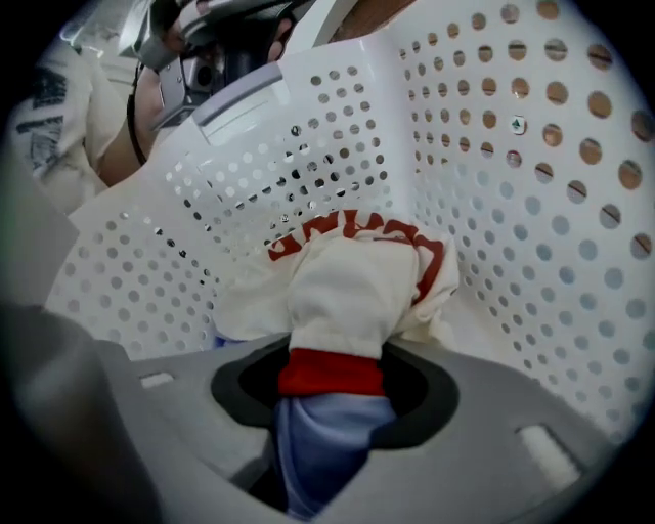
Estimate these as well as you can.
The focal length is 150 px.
Estimate how far from the lens the spot at pixel x=440, y=374 is. Report lengths in centimetres. Tell me briefly.
Relative to the camera, the spot at pixel x=440, y=374 sits at a depth of 4.9 cm.

